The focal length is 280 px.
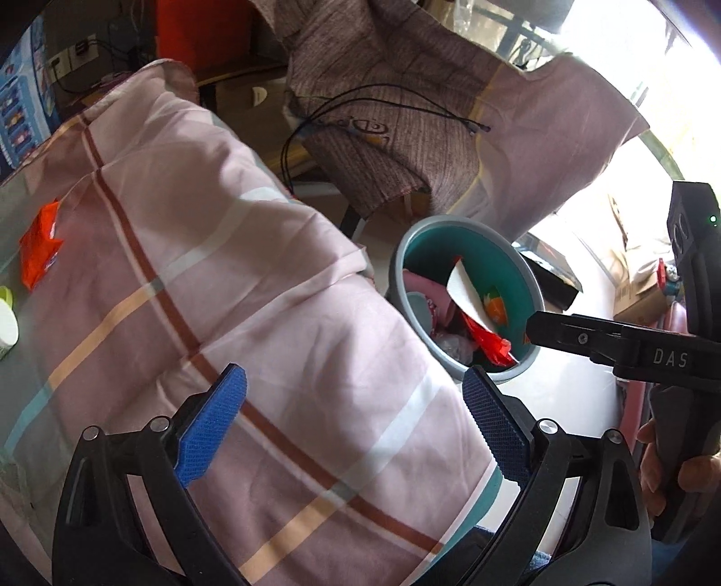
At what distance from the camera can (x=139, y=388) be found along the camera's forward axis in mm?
137

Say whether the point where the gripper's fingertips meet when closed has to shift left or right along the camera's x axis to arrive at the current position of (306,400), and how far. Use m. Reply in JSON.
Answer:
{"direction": "left", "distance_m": 0.027}

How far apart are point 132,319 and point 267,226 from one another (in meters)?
0.127

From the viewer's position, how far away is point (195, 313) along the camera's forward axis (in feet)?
0.553

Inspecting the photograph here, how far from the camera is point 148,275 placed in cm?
17.5

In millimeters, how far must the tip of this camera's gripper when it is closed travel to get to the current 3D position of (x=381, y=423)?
53

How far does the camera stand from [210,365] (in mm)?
144

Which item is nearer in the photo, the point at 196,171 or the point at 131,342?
the point at 131,342

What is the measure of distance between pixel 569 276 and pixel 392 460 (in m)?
1.197

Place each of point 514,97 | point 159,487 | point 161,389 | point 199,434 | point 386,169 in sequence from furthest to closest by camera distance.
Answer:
point 514,97, point 386,169, point 161,389, point 199,434, point 159,487

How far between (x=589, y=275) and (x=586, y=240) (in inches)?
13.71

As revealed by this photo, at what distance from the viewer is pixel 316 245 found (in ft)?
0.613

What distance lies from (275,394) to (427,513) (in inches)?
5.06

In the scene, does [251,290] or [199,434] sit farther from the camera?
[251,290]

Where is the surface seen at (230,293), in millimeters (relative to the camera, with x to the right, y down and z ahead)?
(-85, 1, 179)

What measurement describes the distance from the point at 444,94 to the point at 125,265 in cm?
61.4

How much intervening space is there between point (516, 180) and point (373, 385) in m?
0.572

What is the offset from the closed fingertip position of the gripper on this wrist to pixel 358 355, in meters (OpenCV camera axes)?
(0.004, 0.004, 0.036)

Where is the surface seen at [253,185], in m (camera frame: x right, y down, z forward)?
(-0.078, -0.085, 0.197)

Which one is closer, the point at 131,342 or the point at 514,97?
the point at 131,342

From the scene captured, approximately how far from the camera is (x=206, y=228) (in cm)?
19.6

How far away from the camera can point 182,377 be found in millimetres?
138

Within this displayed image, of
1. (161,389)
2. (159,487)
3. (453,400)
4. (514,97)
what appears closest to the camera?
(159,487)

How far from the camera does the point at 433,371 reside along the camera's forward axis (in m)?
0.186

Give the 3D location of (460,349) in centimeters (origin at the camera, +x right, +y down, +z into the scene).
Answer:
(12.3, 6.4, 29.3)

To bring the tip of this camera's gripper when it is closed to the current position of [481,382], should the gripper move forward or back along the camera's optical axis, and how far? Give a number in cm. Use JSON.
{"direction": "back", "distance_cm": 3.6}

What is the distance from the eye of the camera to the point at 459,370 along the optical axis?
258 mm
